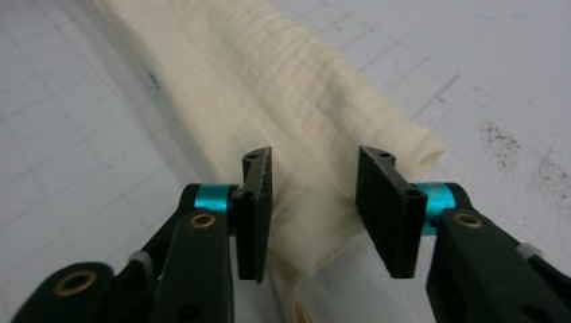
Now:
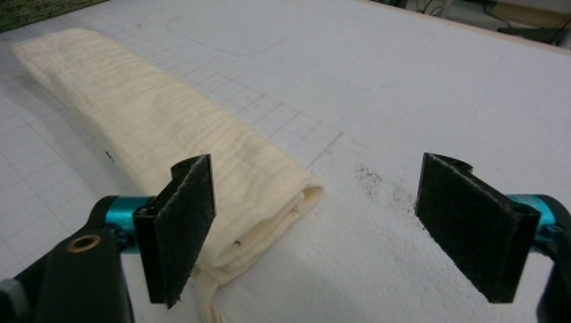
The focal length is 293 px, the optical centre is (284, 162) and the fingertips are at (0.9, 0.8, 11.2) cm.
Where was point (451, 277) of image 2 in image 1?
out of view
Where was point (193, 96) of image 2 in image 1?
[257, 5]
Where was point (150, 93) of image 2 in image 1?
[204, 5]
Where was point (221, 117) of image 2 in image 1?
[295, 39]
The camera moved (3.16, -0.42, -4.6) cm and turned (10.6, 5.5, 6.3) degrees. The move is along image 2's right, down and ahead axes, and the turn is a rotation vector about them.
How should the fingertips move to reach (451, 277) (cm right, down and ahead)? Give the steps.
Match in image 1: out of view, so can't triangulate
Depth: about 14.5 cm
Right of the camera: about 8.4 cm
Down from the camera: about 5.8 cm
From the fingertips = (right, down, depth) - fingertips = (8.4, 5.8, 14.5) - (0.9, 0.8, 11.2) = (7.5, 5.0, 3.3) cm
Between the fingers? no
